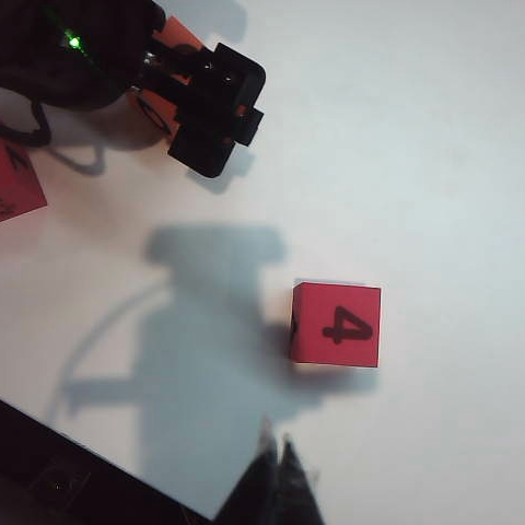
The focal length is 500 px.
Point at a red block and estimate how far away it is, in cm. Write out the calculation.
Position in the image: (334, 316)
Edges: (292, 321), (379, 327)
Apparent size = sqrt((379 - 292)**2 + (327 - 321)**2) = 87 px
Real size ~ 5.4 cm
Distance = focal length * real size / apparent size = 500 * 5.4 / 87 = 31.0 cm
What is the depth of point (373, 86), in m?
0.388
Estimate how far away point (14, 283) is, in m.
0.323
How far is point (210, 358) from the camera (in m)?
0.338
